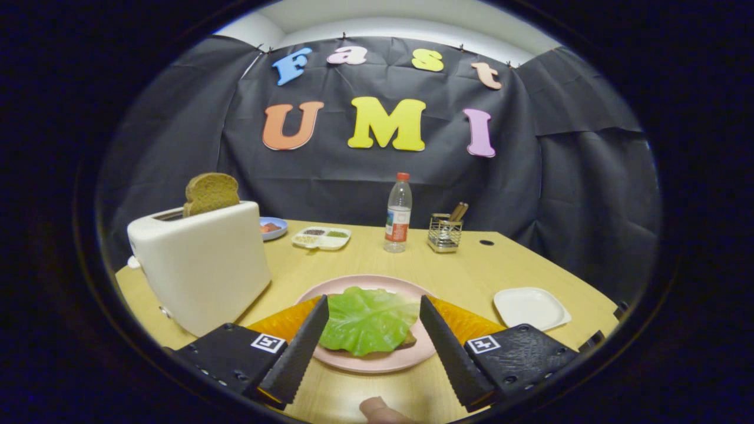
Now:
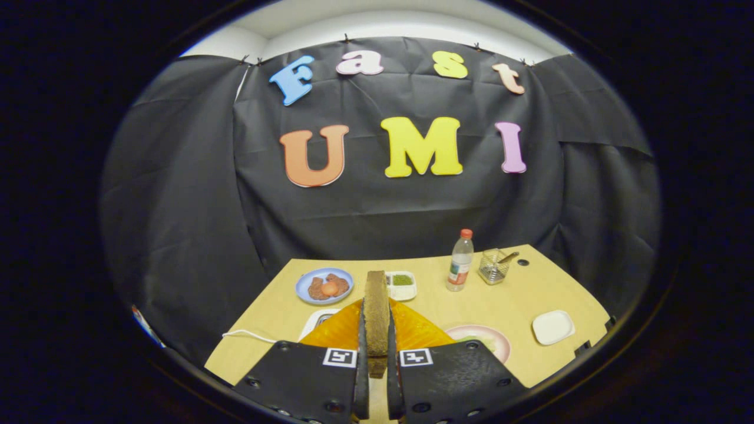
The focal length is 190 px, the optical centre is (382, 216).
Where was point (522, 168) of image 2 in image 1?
[490, 153]
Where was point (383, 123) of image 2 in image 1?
[353, 101]
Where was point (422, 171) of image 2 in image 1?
[383, 143]
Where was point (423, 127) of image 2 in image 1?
[390, 106]
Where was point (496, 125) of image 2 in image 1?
[464, 111]
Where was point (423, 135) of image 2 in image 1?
[388, 113]
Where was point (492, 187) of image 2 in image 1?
[456, 167]
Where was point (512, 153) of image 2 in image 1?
[479, 138]
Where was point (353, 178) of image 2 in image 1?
[318, 146]
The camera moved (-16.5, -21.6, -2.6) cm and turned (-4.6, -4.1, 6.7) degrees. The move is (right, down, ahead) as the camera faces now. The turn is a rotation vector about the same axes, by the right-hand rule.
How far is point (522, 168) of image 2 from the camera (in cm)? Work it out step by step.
In image 1: (490, 153)
Lens distortion: too large to triangulate
Depth ≈ 76.4 cm
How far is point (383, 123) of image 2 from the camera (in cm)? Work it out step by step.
In image 1: (353, 101)
Lens distortion: too large to triangulate
Depth ≈ 74.3 cm
